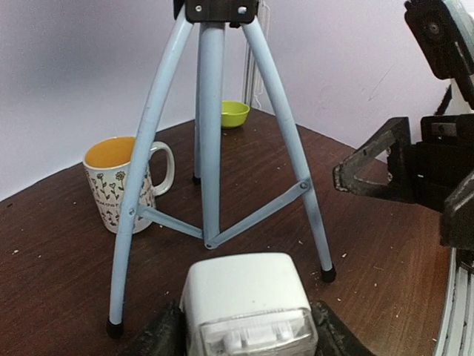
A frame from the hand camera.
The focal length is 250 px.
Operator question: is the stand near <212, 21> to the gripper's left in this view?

yes

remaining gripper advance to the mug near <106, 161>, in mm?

240 millimeters from the fingertips.

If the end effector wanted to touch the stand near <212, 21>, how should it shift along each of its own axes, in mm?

The gripper should go 24 millimeters left, 130 millimeters up and 122 millimeters forward.

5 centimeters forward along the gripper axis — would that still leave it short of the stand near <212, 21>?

yes

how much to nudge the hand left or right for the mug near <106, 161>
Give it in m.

Best guess: 0.200 meters left.

